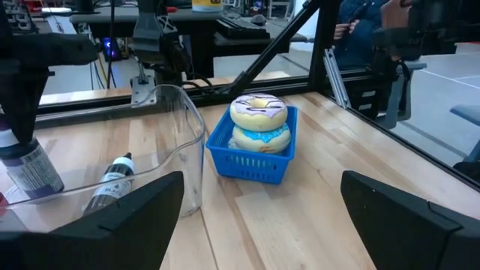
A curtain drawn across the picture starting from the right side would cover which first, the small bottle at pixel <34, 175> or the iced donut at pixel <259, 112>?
the iced donut
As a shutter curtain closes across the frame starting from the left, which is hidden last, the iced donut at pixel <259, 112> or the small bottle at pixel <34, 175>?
the iced donut
